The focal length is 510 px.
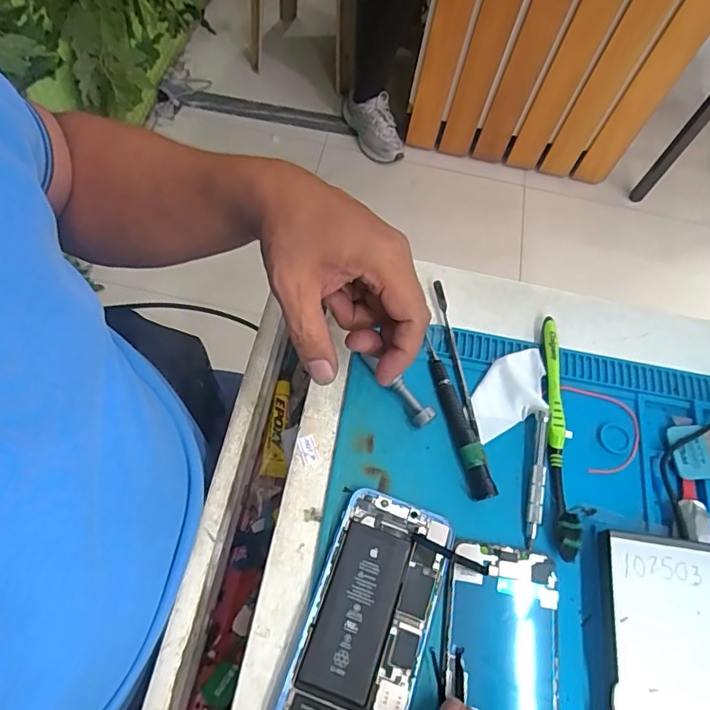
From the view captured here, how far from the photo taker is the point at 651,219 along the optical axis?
1.552 meters

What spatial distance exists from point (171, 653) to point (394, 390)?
228mm

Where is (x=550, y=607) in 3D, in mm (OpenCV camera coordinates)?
(126, 163, 331)

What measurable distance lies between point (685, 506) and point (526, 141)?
4.482 feet

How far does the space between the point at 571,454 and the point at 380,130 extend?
54.19 inches

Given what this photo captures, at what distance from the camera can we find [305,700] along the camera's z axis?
296 millimetres

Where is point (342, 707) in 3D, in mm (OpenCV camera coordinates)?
(-7, 205, 297)

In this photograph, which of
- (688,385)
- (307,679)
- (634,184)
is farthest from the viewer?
(634,184)

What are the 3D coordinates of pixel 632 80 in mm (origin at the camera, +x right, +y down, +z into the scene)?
(642, -635, 1184)

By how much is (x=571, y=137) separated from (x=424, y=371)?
4.234 feet

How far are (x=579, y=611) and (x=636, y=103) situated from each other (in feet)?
4.385

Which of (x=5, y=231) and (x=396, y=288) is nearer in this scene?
(x=5, y=231)

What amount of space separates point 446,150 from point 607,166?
48.1 centimetres

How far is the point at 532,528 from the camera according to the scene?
13.85 inches

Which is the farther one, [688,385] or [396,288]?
[688,385]

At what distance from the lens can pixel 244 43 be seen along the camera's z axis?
188.8 cm

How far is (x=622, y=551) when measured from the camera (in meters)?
0.344

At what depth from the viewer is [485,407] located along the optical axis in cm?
39.2

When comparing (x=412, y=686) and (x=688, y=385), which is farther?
(x=688, y=385)

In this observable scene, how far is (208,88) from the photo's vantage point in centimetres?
171.6

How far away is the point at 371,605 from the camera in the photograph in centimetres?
32.1

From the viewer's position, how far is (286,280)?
30.7cm

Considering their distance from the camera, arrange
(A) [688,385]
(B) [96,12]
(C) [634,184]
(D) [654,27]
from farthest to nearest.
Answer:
1. (C) [634,184]
2. (B) [96,12]
3. (D) [654,27]
4. (A) [688,385]
